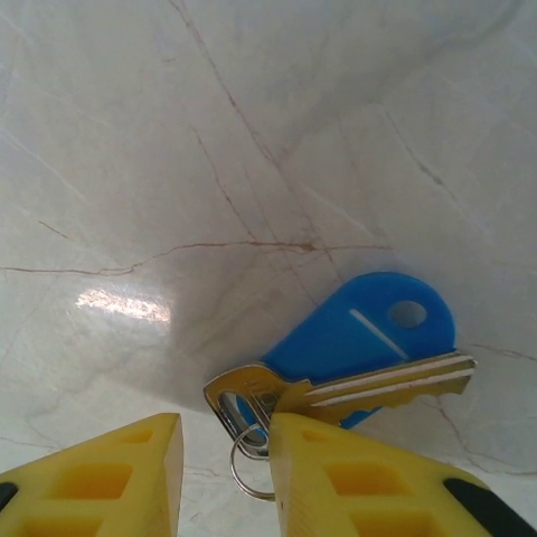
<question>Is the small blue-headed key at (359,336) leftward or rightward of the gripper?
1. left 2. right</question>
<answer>2</answer>
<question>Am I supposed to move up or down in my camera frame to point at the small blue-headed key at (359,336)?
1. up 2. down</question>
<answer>1</answer>
